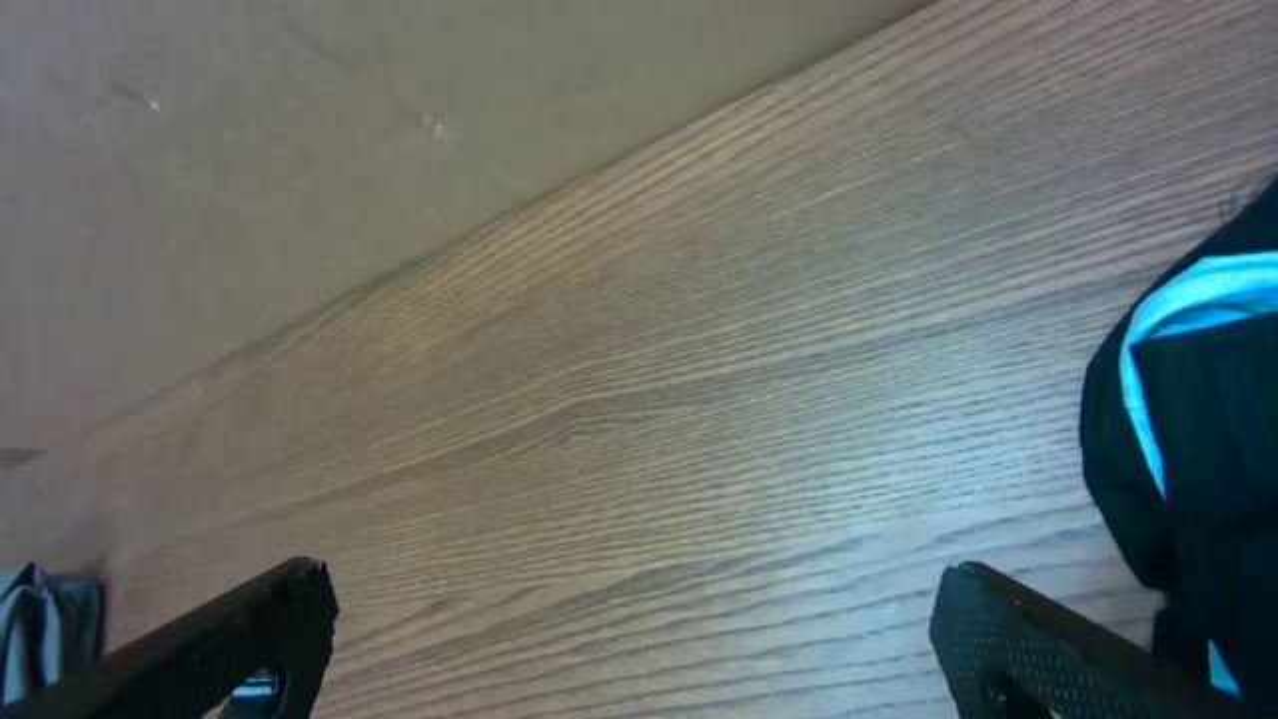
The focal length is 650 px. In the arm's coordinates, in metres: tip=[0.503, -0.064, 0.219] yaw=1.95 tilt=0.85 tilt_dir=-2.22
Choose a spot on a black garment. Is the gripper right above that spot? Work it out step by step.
Black garment: at (1195, 538)
Going straight down, the gripper lands at: (894, 559)
Error right in the picture ~ 0.101 m
Error up in the picture ~ 0.010 m
Picture right, in the arm's axes = (cos(yaw), sin(yaw)) = (cos(1.95), sin(1.95)) = (-0.370, 0.929)
Picture up, in the arm's axes = (-sin(yaw), cos(yaw)) = (-0.929, -0.370)
Move = error right * picture right + error up * picture up = 0.101 * (-0.370, 0.929) + 0.010 * (-0.929, -0.370) = (-0.047, 0.090) m
Goal = tip + move = (0.503, -0.064) + (-0.047, 0.090) = (0.456, 0.026) m
Length of the move = sqrt((-0.047)**2 + 0.090**2) = 0.102 m
Lined up (within 0.02 m)? 0.102 >= 0.02, so no
